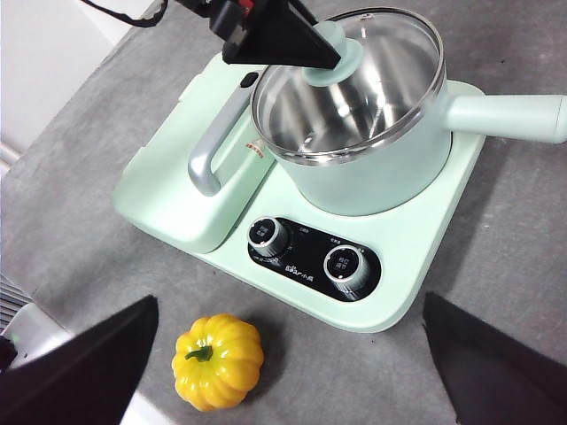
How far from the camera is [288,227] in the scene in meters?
0.375

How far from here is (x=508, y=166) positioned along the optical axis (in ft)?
1.241

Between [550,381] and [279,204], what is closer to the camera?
[550,381]

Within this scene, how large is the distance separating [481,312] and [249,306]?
21.8cm

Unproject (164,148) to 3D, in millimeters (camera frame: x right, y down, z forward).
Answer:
(-146, -73, 464)

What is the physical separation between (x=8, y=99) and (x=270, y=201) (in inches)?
50.62

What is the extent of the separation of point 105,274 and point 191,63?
40.1 cm

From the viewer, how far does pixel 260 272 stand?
36.5 cm

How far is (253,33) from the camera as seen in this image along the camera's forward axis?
10.32 inches

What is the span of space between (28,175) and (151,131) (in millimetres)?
282

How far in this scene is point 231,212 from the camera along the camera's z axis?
397 mm

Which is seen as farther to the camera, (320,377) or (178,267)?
(178,267)

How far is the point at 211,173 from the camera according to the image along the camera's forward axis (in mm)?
382

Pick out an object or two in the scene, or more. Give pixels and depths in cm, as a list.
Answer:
- pumpkin (219, 361): 34.0 cm
- steamer (373, 169): 29.8 cm

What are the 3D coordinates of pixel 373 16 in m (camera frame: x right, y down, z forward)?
(0.068, -0.159, 0.328)

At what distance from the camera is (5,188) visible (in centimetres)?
76.0

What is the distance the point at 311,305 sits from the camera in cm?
32.9

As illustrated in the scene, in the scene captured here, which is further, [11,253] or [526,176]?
[11,253]
